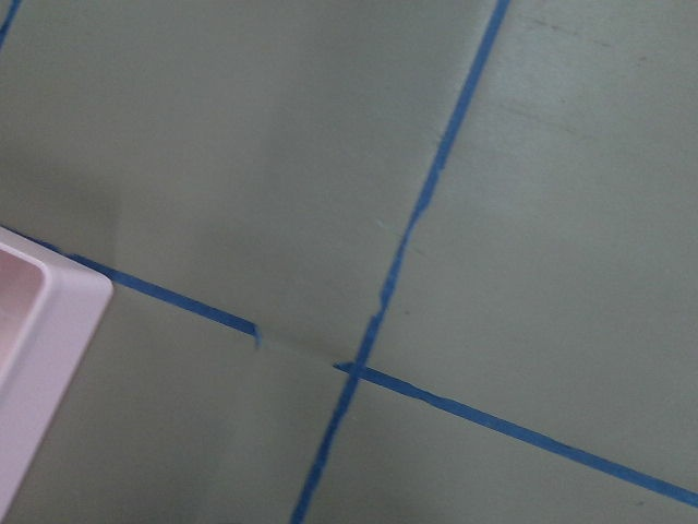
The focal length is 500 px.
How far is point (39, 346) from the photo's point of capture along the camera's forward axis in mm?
339

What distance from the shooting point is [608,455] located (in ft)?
1.30

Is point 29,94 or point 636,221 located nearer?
point 636,221

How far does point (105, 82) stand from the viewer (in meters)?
0.43

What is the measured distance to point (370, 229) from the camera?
1.363ft

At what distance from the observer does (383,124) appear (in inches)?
16.61

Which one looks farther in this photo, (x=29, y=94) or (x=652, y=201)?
(x=29, y=94)

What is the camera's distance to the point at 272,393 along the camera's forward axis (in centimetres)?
40.9

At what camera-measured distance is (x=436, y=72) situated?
0.42 metres

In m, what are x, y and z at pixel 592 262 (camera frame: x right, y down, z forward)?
(0.195, 0.002, 0.407)

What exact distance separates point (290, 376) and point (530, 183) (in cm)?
25.1

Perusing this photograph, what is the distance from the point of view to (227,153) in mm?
425

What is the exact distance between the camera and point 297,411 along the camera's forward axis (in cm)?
40.7

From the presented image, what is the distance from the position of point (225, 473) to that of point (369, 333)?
0.529 ft

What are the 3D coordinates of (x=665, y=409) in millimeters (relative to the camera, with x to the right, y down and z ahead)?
(249, 118, 396)

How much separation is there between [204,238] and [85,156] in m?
0.13

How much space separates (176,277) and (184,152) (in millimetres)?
106

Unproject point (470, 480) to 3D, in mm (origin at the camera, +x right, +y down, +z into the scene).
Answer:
(95, 174, 398)

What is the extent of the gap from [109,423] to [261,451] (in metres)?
0.13

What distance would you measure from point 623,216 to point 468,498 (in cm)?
25.7
